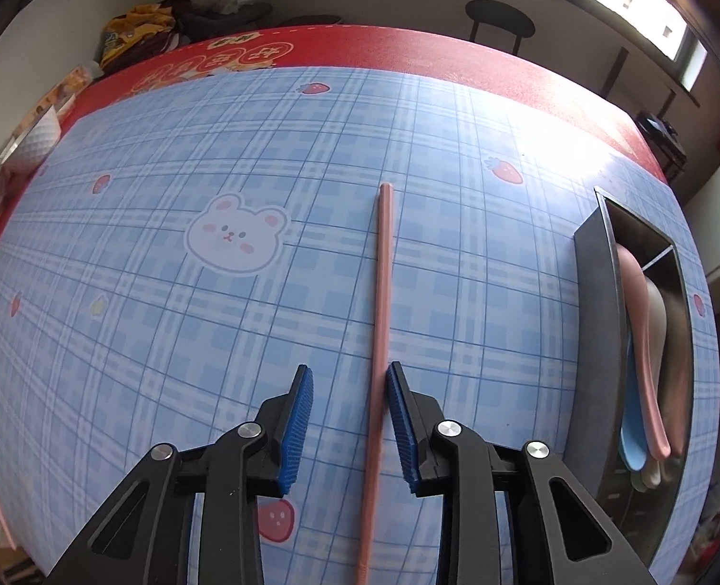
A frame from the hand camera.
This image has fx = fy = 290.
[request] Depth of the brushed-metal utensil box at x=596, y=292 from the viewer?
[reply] Roughly 0.124m.
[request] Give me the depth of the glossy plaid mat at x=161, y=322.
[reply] Around 0.136m.
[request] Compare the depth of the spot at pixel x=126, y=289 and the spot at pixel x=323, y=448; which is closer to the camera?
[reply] I'd say the spot at pixel x=323, y=448.
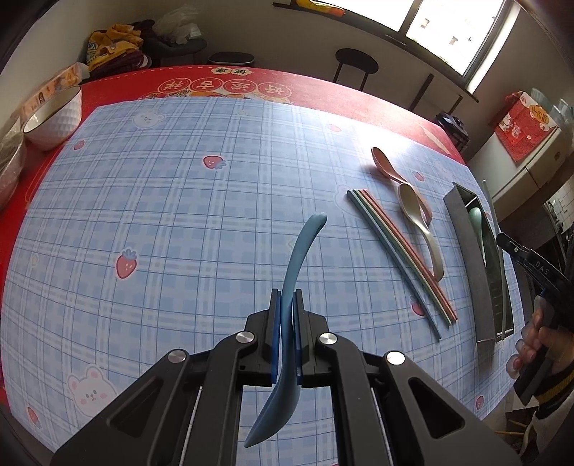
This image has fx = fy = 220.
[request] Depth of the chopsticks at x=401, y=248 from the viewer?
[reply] Roughly 0.248m.
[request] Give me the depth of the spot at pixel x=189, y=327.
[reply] Around 0.165m.
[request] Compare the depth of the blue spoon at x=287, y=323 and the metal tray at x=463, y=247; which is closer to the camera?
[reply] I'd say the blue spoon.
